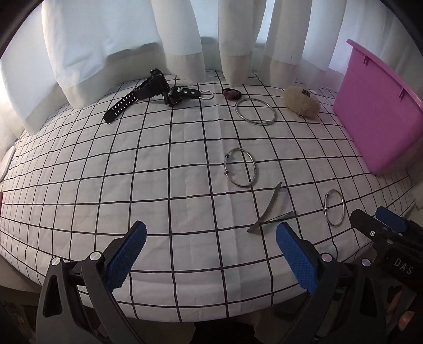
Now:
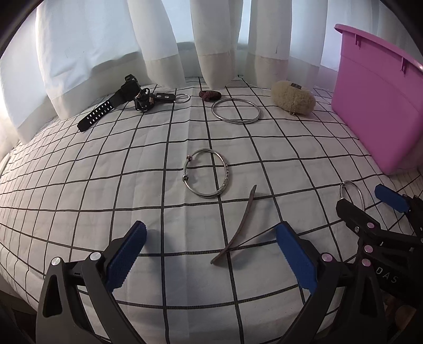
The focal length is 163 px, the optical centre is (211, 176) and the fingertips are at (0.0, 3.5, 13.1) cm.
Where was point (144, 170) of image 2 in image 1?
[190, 164]
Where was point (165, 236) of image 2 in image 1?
[216, 216]
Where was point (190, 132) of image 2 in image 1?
[222, 131]
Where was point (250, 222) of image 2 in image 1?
[274, 205]
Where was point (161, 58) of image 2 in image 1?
[186, 54]
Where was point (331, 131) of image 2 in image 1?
[331, 134]
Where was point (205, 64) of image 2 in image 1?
[227, 64]
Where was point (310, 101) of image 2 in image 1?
[316, 107]
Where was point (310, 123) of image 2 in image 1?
[314, 126]
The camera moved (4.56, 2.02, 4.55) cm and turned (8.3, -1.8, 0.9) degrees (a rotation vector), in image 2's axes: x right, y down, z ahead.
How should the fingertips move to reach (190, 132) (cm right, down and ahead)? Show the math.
In image 1: (222, 131)
Lens distortion: small
Without the rotation = (222, 131) rotated by (-8.3, 1.8, -0.9) degrees = (226, 155)
Disparity in x = 226 - 190 = 36 px
Pixels from centre = 226 - 211 = 15 px
Depth = (focal length * move right - pixels from centre * move ahead) / disparity = (163 * 4.56 - 15 * 4.55) / 36 = (743.28 - 68.25) / 36 = 675.03 / 36 = 18.8 cm
Right of the camera: about -2.5 cm
Down from the camera: about -5.3 cm
Offset = (right, down, depth) - fingertips = (-2.5, -5.3, 18.8) - (0.0, 3.5, 13.1) = (-2.5, -8.8, 5.7) cm
Between the fingers? no
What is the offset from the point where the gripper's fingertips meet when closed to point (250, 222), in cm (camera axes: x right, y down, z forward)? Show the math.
In image 1: (274, 205)
Lens distortion: too large to triangulate
Depth: about 11.7 cm
Right of the camera: about 3.0 cm
Down from the camera: about 3.4 cm
Offset = (right, down, depth) - fingertips = (3.0, 3.4, 11.7) - (0.0, 3.5, 13.1) = (3.0, -0.1, -1.4) cm
Between the fingers? maybe
